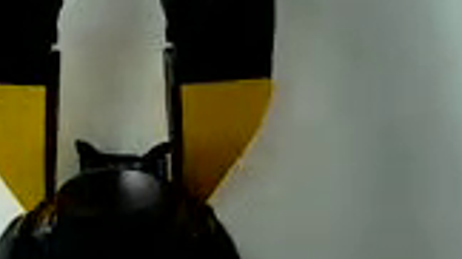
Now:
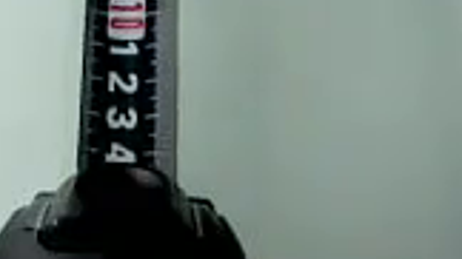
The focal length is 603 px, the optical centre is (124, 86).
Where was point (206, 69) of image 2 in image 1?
hidden
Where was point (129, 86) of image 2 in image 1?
moved
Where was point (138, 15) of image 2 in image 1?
moved
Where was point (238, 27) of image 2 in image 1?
hidden
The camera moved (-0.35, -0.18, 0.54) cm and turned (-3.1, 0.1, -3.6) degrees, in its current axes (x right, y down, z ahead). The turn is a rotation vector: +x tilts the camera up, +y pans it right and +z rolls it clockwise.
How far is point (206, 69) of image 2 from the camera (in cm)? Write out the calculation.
Match in image 1: hidden, so can't triangulate
Depth: about 17.4 cm
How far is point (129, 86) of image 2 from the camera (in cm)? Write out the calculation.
Match in image 1: it moved, so can't triangulate
Depth: about 16.5 cm
